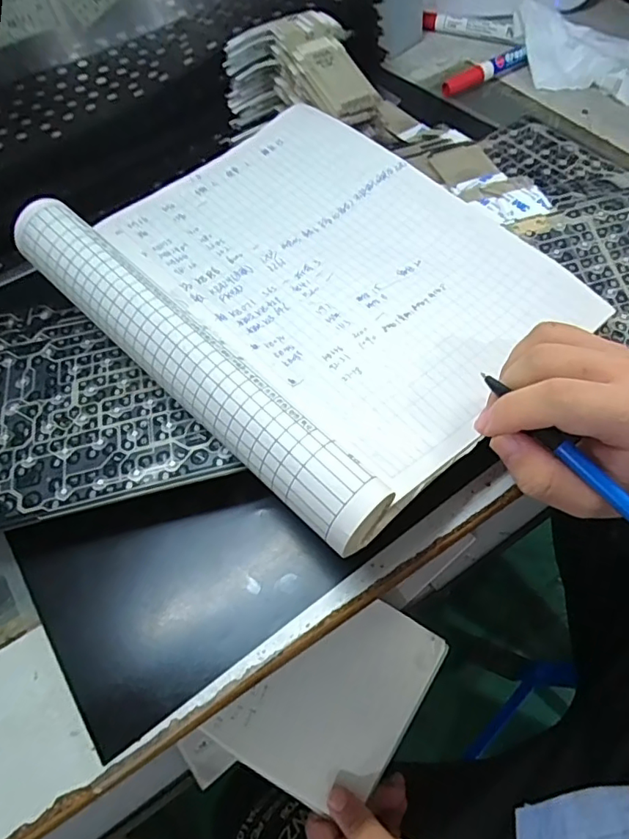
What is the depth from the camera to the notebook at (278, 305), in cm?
32.5
